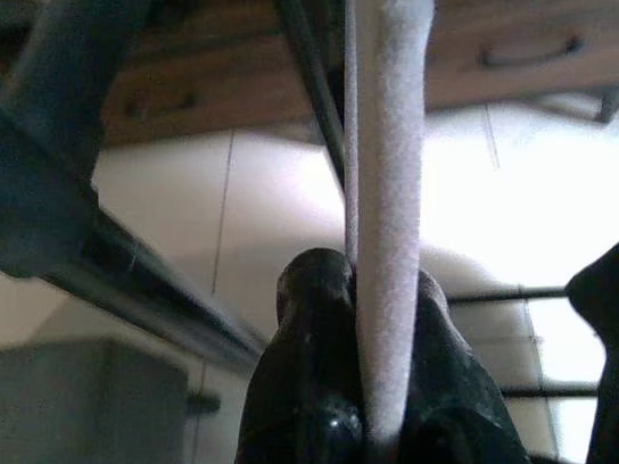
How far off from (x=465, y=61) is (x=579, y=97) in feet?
1.376

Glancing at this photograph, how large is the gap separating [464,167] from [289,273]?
889 millimetres

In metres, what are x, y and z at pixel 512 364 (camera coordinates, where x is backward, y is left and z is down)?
(-0.739, -0.333, 0.218)

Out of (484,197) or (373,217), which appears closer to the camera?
(373,217)

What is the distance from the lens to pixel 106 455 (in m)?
0.464

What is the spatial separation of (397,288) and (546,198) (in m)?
0.900

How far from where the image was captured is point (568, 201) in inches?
32.64

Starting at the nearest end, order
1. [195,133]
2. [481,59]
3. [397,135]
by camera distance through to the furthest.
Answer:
[397,135]
[481,59]
[195,133]

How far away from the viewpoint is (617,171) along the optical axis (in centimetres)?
83.5

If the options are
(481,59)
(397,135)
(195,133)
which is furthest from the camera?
(195,133)

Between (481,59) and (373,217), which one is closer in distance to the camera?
(373,217)

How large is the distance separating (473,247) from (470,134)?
254 millimetres

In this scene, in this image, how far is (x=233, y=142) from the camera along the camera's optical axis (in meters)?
1.061

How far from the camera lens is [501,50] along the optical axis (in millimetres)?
640

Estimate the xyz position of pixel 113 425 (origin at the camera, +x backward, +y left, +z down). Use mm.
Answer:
(-484, 211, 208)

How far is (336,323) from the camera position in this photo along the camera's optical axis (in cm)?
6.8

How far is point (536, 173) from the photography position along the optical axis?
0.866m

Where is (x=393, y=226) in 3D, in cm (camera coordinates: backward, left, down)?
(-5.3, -1.0, -0.1)

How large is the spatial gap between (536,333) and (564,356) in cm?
5.3

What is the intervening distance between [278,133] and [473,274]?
0.528m

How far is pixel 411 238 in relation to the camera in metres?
0.054

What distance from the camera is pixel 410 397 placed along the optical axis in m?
0.060

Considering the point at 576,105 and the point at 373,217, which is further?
the point at 576,105
